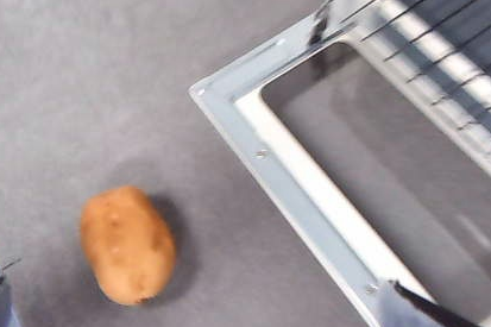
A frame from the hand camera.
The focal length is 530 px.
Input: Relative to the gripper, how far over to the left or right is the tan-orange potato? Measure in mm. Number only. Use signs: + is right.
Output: -54
